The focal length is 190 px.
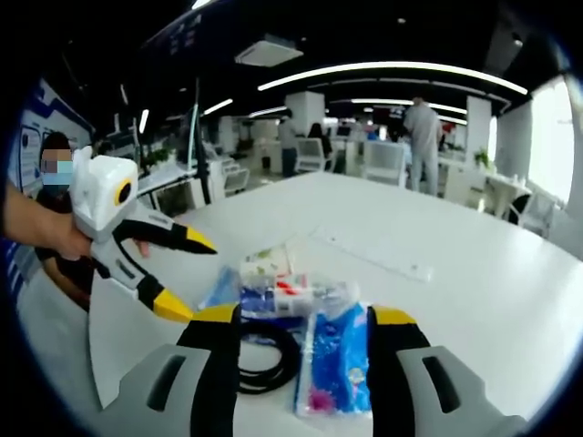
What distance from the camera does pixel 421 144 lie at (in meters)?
1.916

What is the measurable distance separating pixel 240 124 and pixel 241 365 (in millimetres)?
5723

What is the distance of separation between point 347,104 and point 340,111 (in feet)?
0.721

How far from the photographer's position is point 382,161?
203.1 cm

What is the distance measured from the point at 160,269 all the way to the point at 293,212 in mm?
412

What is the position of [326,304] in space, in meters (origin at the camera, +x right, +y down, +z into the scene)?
(0.032, 0.102, 0.220)

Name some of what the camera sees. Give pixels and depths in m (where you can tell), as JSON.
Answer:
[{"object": "tissue pack", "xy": [336, 360], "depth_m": 0.162}, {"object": "table", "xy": [474, 273]}, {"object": "power strip", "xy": [373, 255], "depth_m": 0.383}, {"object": "water bottle", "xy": [291, 297]}, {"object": "black cable", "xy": [264, 360]}]

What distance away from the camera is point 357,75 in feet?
12.242

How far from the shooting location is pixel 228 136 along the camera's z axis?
474.2 cm

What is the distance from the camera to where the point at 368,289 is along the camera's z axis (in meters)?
0.301

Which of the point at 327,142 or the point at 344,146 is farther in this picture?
the point at 344,146

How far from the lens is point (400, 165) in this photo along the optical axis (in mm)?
1867

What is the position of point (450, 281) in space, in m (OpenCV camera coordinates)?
(0.295, 0.119, 0.281)

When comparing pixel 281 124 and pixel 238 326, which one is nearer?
pixel 238 326

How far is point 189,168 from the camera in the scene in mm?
577

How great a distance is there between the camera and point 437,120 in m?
1.687

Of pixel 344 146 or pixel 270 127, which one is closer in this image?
pixel 344 146

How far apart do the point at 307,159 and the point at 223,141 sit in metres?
3.218
